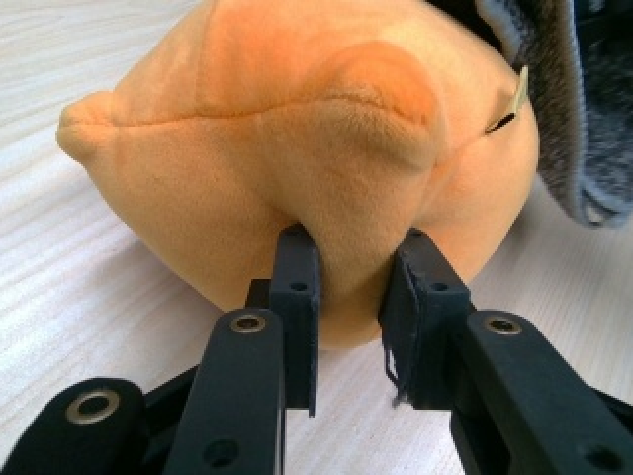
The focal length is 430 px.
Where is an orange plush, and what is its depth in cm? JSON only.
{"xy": [301, 113], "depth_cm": 8.3}
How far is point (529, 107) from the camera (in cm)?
11.9
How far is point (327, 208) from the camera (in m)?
0.090
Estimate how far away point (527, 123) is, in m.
0.118
